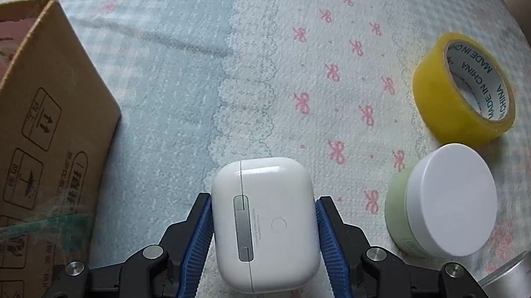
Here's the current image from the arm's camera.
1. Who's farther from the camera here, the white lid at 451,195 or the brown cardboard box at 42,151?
I'd go with the white lid.
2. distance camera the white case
Roughly 4 inches.
